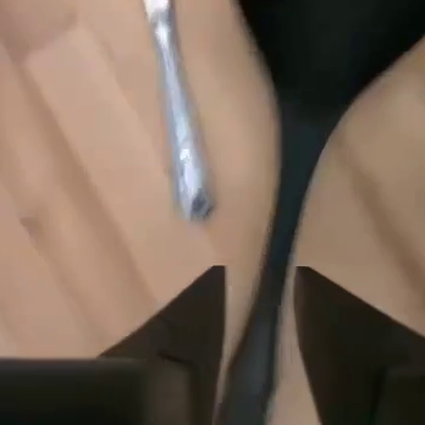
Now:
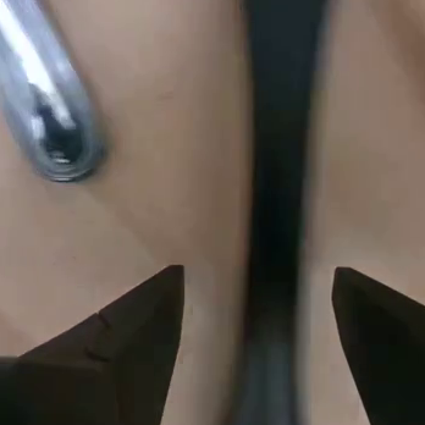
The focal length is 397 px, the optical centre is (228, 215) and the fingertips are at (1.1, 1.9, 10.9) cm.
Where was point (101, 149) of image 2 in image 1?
[210, 207]
